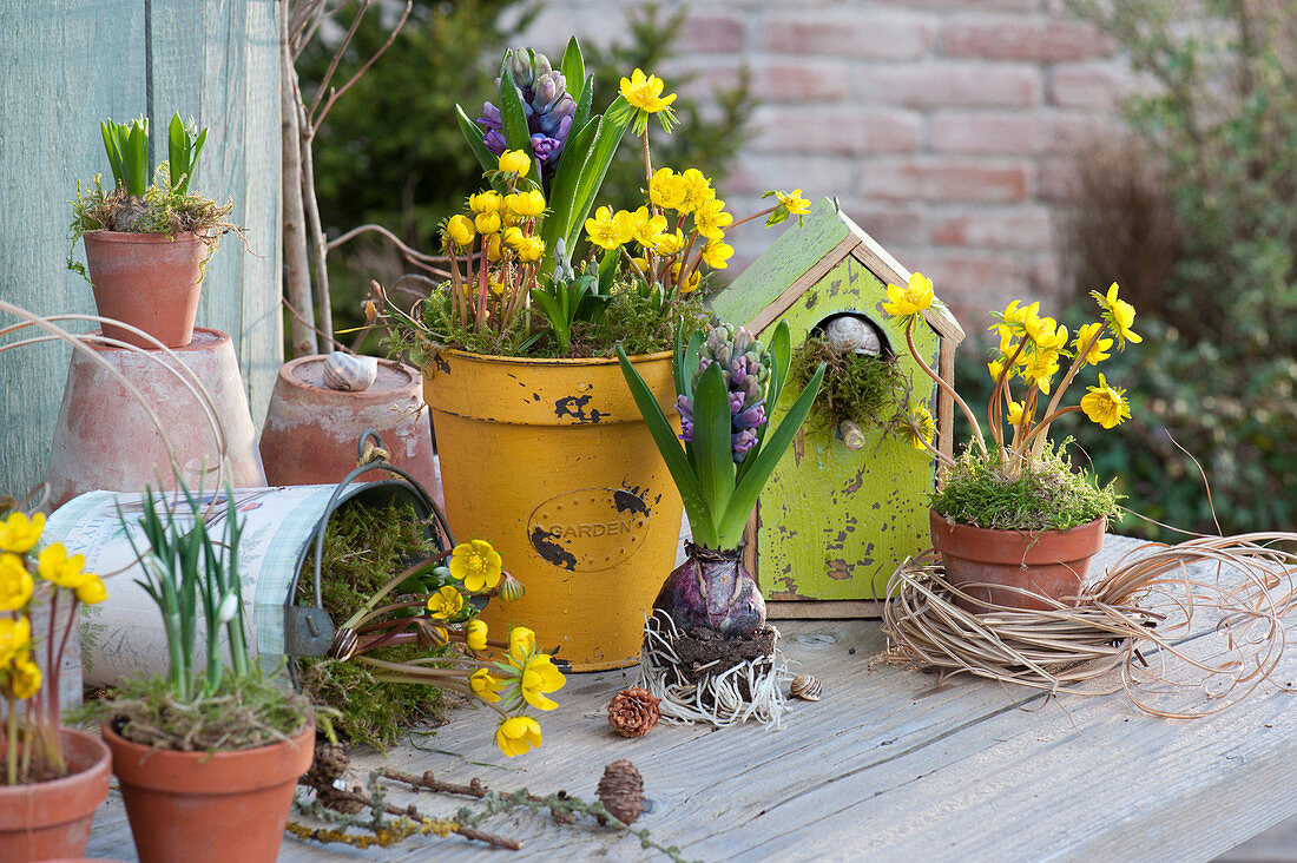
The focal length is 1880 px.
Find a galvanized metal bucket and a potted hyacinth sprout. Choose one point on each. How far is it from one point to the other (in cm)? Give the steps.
Galvanized metal bucket: pixel (258, 564), depth ≈ 98.1 cm
Potted hyacinth sprout: pixel (563, 350), depth ≈ 108.7 cm
Gap across the image ≈ 19.2 cm
Depth gap = 108.7 - 98.1 = 10.6 cm
Straight-line distance = √(gap across the image² + depth gap²) = √(19.2² + 10.6²) = 21.9 cm
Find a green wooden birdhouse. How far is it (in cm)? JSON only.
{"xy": [833, 472], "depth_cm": 119.0}
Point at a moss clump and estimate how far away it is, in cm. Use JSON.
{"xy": [534, 329], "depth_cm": 111.5}
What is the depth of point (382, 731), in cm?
102.1
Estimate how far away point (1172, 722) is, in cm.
106.5
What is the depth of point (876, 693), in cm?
110.2
